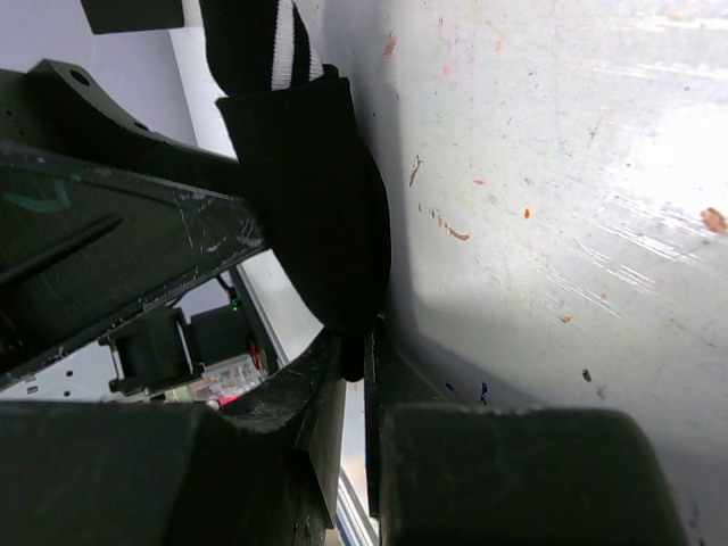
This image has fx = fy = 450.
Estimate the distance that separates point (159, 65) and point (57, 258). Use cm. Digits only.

61.1

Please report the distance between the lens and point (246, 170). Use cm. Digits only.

11.2

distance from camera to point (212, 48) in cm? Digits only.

10.0

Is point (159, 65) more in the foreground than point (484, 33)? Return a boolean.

False

